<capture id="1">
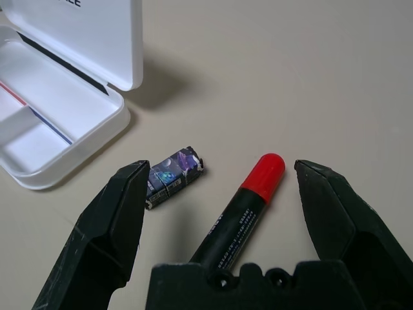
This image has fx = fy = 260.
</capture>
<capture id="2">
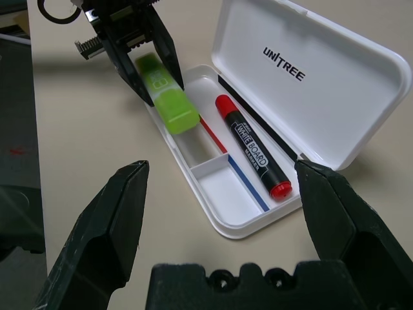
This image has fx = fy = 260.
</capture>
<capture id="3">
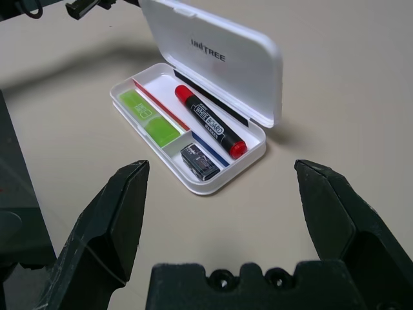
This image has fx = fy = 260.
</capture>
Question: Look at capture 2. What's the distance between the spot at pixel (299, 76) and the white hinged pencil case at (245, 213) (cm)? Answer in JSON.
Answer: {"estimate_cm": 11.5}

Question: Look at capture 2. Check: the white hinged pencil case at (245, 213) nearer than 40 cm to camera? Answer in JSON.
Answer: {"estimate": true}

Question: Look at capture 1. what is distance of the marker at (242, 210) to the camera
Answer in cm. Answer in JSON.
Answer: {"estimate_cm": 12.6}

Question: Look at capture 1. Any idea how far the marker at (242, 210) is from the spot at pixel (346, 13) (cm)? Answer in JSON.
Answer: {"estimate_cm": 26.1}

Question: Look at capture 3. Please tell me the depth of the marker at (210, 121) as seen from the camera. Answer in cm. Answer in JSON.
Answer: {"estimate_cm": 24.6}

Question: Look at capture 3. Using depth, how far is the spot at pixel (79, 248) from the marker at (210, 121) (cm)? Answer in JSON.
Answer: {"estimate_cm": 18.9}

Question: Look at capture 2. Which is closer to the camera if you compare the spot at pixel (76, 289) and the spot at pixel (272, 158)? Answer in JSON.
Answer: {"estimate": "spot at pixel (76, 289)"}

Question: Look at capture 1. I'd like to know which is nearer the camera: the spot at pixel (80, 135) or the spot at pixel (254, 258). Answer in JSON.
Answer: {"estimate": "spot at pixel (254, 258)"}

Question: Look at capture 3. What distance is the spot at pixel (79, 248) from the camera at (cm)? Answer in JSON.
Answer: {"estimate_cm": 7.1}

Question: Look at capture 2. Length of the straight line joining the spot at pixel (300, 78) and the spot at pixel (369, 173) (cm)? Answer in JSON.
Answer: {"estimate_cm": 9.5}

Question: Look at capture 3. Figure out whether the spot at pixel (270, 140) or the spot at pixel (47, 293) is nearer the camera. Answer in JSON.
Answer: {"estimate": "spot at pixel (47, 293)"}

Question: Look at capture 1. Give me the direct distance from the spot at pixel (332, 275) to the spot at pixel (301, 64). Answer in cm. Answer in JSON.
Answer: {"estimate_cm": 20.0}

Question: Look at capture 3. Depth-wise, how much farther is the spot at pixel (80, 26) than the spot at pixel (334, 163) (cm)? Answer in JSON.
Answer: {"estimate_cm": 27.0}

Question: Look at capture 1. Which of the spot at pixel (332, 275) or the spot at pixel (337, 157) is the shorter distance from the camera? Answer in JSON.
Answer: {"estimate": "spot at pixel (332, 275)"}

